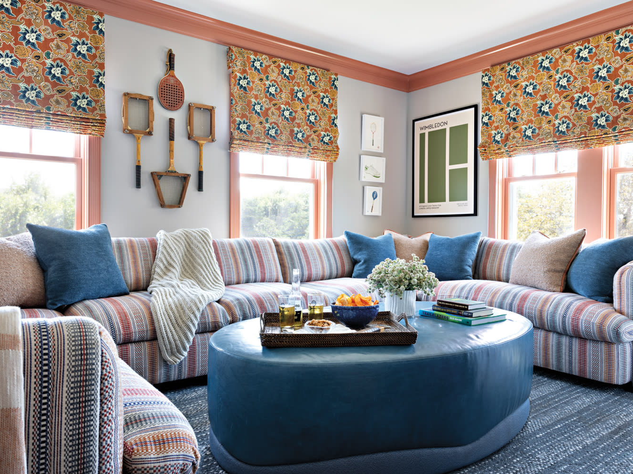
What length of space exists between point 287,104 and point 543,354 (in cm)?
302

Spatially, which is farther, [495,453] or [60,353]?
[495,453]

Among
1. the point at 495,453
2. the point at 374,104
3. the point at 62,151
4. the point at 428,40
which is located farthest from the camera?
the point at 374,104

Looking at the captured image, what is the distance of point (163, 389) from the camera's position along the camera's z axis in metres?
2.61

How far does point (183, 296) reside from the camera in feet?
8.93

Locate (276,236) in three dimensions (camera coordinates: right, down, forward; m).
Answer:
(-0.39, 0.00, 4.40)

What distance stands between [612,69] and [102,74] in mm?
3972

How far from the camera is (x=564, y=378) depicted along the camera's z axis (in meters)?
2.82

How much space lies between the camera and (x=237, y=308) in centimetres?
285

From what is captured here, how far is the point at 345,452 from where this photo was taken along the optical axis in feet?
4.89

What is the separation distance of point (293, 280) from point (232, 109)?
2.51 metres

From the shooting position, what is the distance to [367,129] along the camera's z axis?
4887 millimetres

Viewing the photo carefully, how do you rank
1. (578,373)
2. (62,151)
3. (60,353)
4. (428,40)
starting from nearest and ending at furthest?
1. (60,353)
2. (578,373)
3. (62,151)
4. (428,40)

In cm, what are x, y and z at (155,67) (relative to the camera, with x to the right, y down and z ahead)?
(-130, -137, 362)

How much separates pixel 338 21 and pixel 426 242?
2123 millimetres

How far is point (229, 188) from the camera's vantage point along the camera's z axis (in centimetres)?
403

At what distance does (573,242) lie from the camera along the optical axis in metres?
3.17

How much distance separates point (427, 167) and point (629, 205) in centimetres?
200

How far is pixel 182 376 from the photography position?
264 cm

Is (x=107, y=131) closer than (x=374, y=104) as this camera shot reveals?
Yes

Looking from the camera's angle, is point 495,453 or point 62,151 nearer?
point 495,453

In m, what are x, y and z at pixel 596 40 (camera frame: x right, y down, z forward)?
(2.29, -1.61, 3.64)

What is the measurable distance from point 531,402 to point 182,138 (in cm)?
316
